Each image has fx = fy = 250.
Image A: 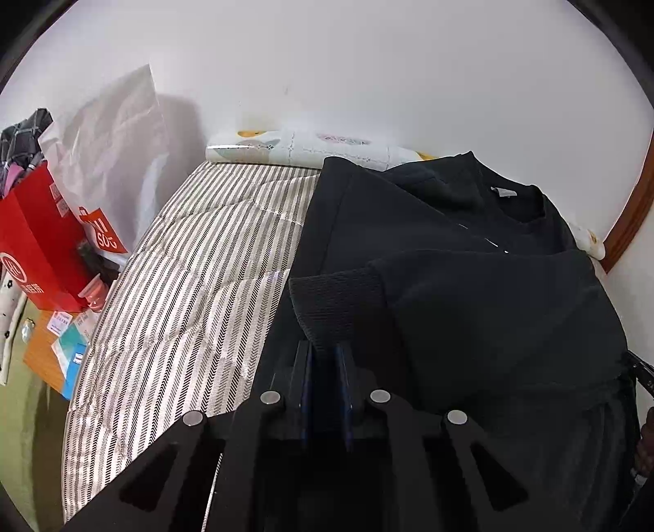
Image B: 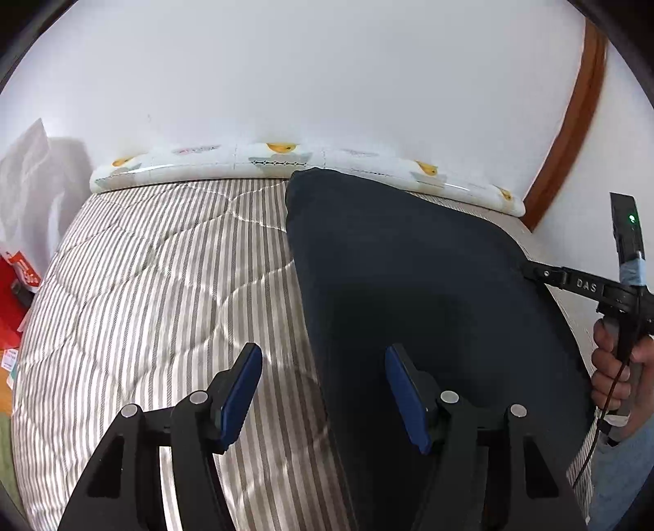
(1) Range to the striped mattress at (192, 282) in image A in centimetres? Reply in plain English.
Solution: I'd say 18.0 cm.
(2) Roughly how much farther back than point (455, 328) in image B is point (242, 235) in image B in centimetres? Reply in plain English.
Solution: About 10.9 cm.
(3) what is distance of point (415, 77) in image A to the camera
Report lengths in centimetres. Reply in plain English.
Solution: 23.3 cm from the camera.
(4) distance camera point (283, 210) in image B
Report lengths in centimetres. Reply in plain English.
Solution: Looks like 28.8 cm.
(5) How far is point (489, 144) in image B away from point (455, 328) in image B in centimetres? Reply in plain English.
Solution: roughly 48.1 cm
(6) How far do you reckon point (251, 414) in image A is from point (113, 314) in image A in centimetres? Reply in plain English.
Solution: Roughly 17.1 cm in a straight line.
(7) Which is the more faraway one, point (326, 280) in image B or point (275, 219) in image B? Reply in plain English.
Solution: Point (275, 219) in image B, it's more distant.
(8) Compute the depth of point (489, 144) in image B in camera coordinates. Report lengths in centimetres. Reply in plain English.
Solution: The depth is 38.2 cm.
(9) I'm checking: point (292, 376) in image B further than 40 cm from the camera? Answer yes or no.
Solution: no
